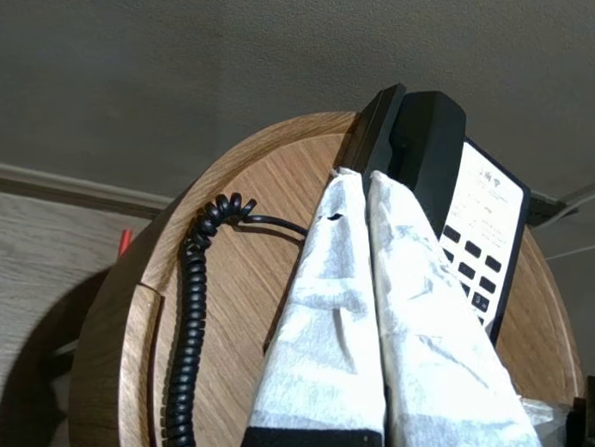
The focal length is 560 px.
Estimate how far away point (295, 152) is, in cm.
41.2
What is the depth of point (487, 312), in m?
0.402
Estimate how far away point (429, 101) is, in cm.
38.7
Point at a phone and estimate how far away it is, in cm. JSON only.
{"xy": [408, 143], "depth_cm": 37.4}
